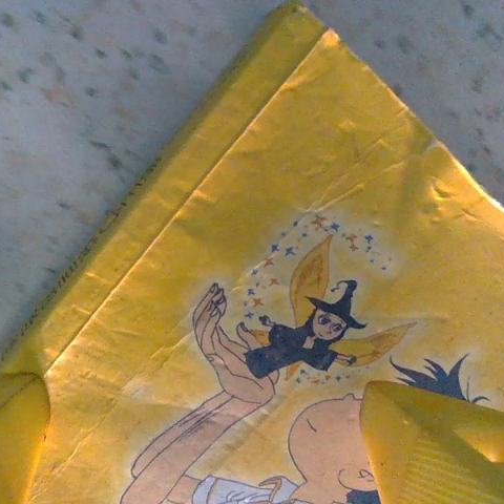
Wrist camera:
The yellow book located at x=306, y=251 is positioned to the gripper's right.
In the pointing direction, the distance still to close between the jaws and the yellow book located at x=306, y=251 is 0.4 in.
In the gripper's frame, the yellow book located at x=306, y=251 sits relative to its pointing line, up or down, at 1.3 in up.
